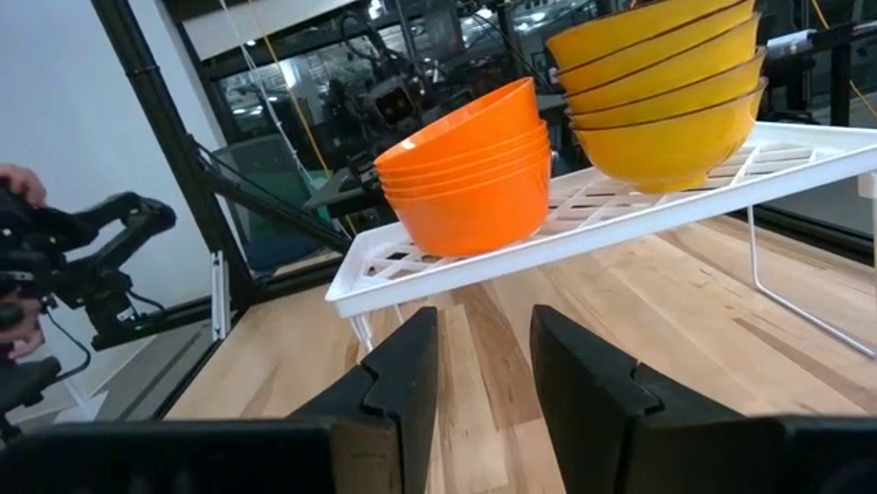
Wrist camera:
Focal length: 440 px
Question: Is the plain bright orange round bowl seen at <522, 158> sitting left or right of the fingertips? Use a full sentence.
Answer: Relative to the gripper, the plain bright orange round bowl seen at <522, 158> is on the right.

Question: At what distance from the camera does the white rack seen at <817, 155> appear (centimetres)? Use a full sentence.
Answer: Seen from the camera, the white rack seen at <817, 155> lies at a depth of 28.4 cm.

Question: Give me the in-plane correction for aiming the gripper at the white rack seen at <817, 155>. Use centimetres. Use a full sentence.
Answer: In the plane perpendicular to the gripper's axis, the tool must move to align with the white rack seen at <817, 155> by 23.2 cm right and 1.2 cm up.

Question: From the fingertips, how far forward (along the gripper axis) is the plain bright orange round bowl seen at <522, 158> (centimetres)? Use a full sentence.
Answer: Along the tool axis, the plain bright orange round bowl seen at <522, 158> sits beyond the tool tip by 17.3 cm.

